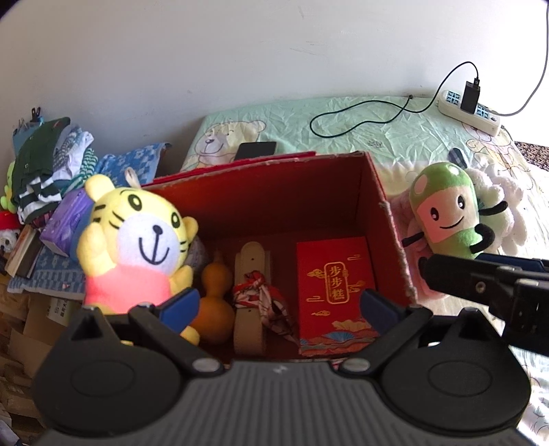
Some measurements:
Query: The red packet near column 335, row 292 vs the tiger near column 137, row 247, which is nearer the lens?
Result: tiger
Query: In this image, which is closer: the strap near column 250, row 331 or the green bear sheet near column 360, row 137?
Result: strap
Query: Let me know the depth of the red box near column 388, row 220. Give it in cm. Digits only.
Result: 19.3
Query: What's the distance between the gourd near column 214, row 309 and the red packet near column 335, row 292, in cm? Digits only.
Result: 12.5
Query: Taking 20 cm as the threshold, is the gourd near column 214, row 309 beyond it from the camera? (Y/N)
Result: Y
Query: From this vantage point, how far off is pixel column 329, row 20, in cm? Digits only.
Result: 39.9
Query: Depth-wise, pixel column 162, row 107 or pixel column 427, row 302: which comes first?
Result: pixel column 427, row 302
